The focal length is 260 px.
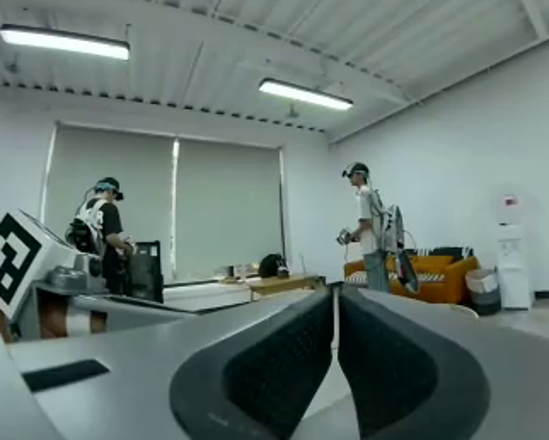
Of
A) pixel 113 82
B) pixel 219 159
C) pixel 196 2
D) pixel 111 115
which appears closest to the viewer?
pixel 196 2

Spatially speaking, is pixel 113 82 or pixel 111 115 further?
pixel 111 115

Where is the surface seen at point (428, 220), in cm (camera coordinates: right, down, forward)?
(210.9, 8.5, 316.8)

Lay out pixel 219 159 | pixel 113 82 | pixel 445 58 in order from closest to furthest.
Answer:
1. pixel 445 58
2. pixel 113 82
3. pixel 219 159

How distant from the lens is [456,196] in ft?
9.054

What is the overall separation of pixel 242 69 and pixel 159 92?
4.330 ft

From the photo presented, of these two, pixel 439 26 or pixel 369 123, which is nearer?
pixel 439 26

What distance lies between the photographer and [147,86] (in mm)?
3032

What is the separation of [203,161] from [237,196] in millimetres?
797

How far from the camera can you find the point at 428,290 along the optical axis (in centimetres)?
252.2

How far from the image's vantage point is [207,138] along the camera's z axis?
3996 millimetres

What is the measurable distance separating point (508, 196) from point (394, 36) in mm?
2111

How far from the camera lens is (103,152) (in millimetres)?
3459

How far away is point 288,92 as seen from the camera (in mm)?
2548

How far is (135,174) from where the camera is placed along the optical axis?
12.033 feet

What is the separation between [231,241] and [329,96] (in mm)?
2722

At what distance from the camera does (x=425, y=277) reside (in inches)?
106.89

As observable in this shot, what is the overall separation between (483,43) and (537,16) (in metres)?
0.764

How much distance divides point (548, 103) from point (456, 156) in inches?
51.46

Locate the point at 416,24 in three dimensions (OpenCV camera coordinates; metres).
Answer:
(1.318, -1.869, 1.750)

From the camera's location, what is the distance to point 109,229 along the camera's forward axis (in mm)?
2376

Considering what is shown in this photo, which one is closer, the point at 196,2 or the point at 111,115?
the point at 196,2

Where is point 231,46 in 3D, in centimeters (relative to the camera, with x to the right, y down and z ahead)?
(-46.8, -153.9, 203.8)
